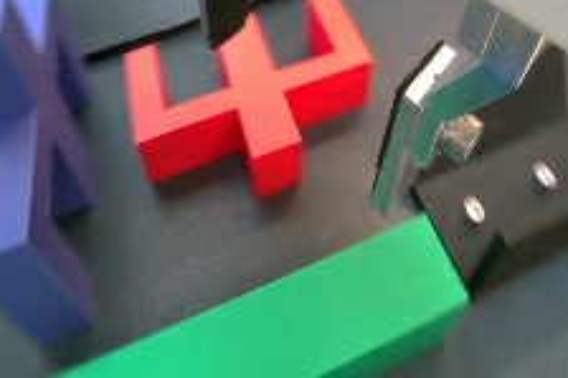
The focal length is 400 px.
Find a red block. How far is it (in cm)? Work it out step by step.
Pixel: (259, 110)
Endpoints: (135, 144), (369, 68)
Span in the image = √((369 − 135)² + (144 − 68)²) = 246 px
True span ≈ 15.2 cm
Depth = focal length × true span ÷ span in the image = 400 × 15.2 ÷ 246 = 24.7 cm
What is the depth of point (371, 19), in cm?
32.5
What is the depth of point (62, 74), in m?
0.27
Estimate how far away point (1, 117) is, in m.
0.19
